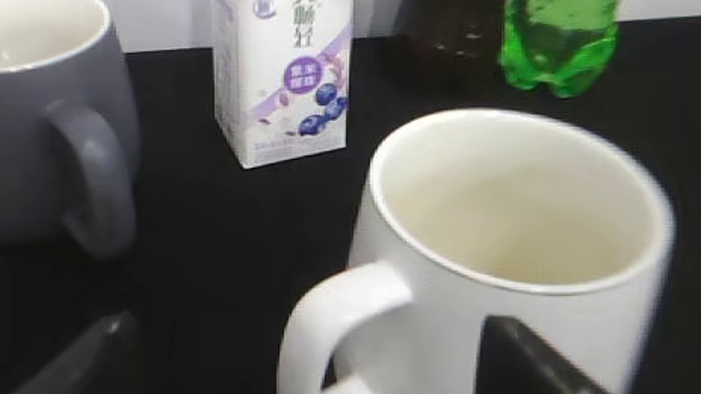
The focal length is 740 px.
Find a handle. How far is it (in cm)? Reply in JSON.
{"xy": [92, 160], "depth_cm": 25.2}
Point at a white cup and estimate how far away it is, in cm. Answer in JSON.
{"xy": [562, 243], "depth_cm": 22.2}
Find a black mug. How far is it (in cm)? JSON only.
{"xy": [18, 95], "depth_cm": 25.9}
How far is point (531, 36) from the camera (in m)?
0.402
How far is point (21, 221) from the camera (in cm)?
28.5
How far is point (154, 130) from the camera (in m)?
0.370
